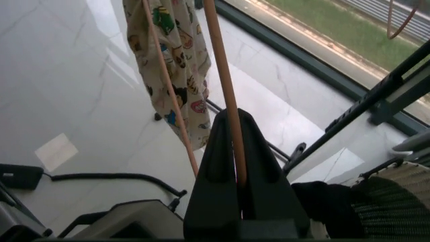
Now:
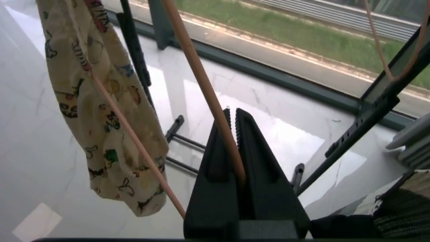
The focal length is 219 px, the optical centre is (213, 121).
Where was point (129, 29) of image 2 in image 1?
out of view
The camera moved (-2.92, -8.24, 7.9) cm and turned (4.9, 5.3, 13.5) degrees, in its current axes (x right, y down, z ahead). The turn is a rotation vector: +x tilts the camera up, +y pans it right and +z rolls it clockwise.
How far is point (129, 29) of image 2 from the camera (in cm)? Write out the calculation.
In image 1: out of view, so can't triangulate
Estimated depth ≈ 50.7 cm
